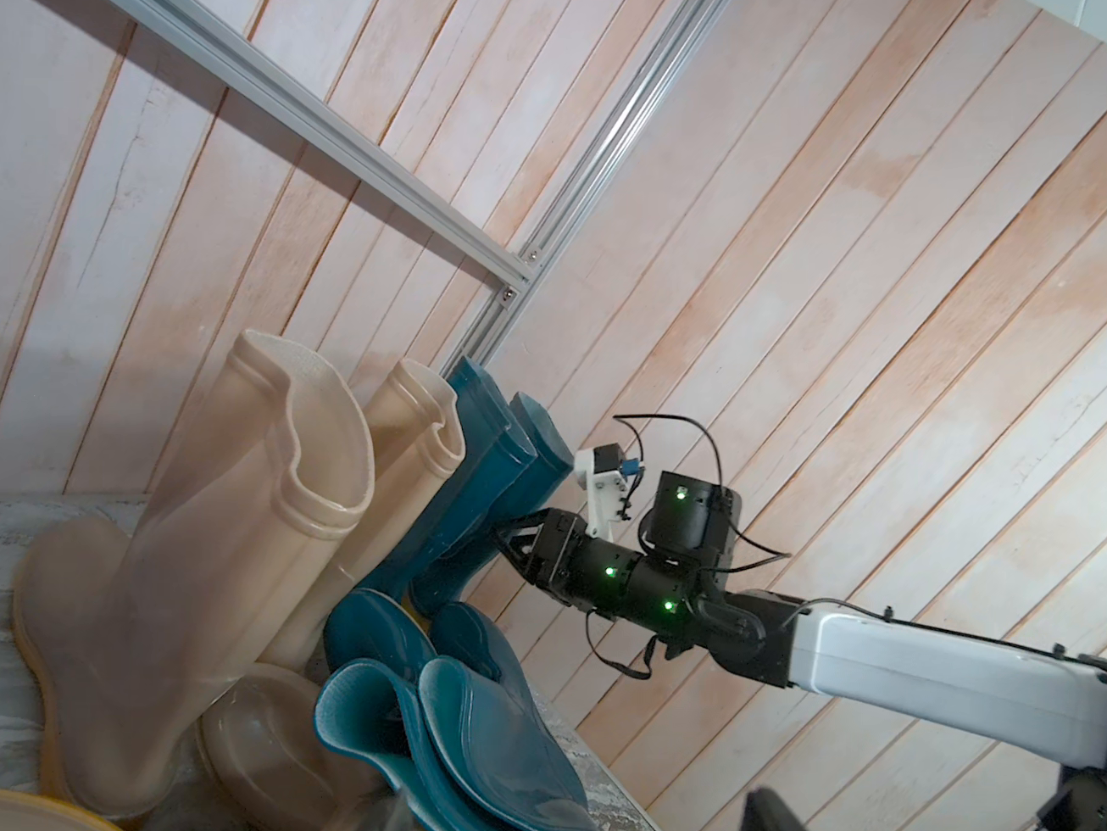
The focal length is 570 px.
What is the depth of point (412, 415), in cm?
44.1
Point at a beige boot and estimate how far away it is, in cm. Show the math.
Location: (147, 620)
Opposite edges: (43, 747), (319, 357)
Size in pixels = √((319 - 43)² + (747 - 357)²) = 478 px
True size ≈ 27.0 cm
Depth = focal length · true size / size in pixels = 570 · 27.0 / 478 = 32.2 cm
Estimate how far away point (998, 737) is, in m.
0.372
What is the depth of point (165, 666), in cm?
29.2
